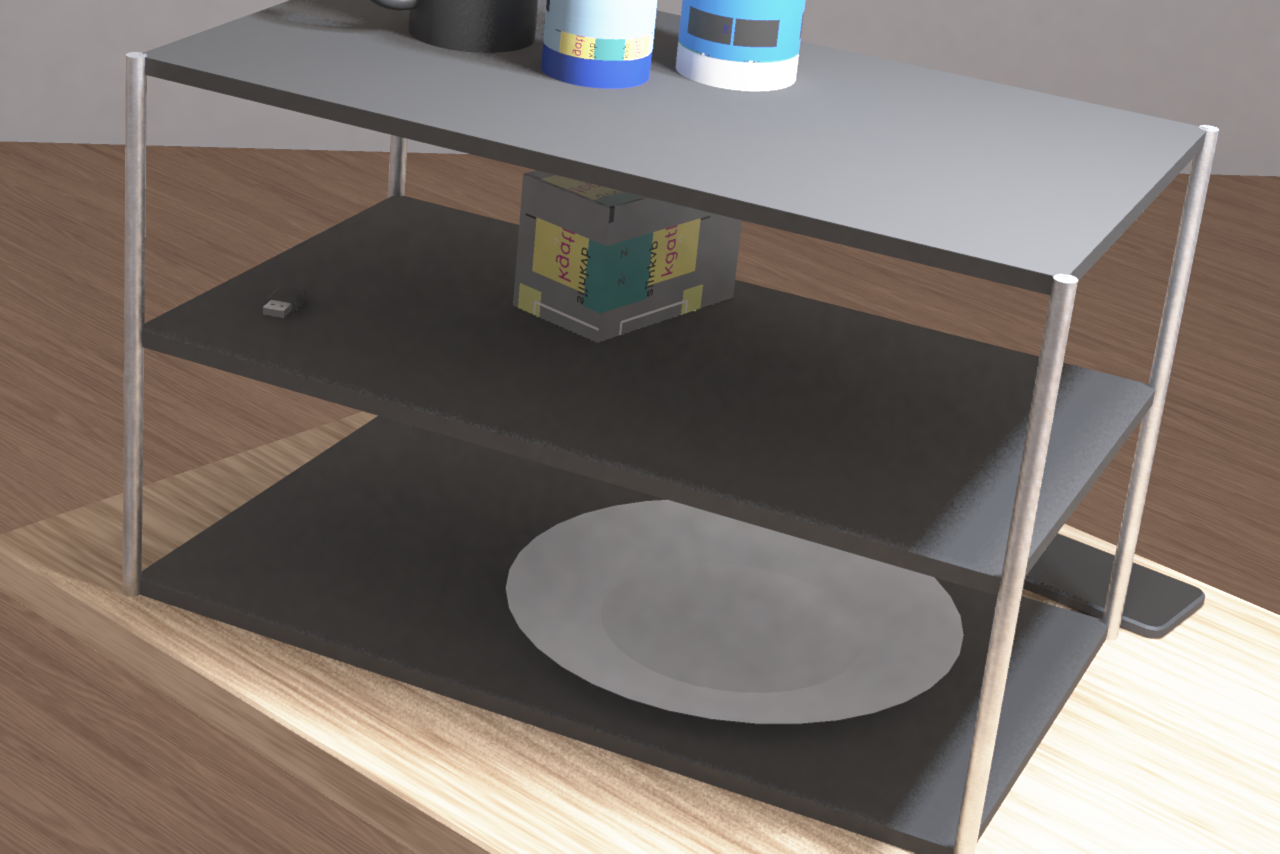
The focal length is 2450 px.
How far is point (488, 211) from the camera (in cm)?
473.2
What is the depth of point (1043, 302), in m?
4.564
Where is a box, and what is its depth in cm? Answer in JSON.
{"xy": [617, 257], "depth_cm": 133.5}
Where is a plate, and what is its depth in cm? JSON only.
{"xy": [729, 616], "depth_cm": 138.5}
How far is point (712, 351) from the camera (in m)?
1.353
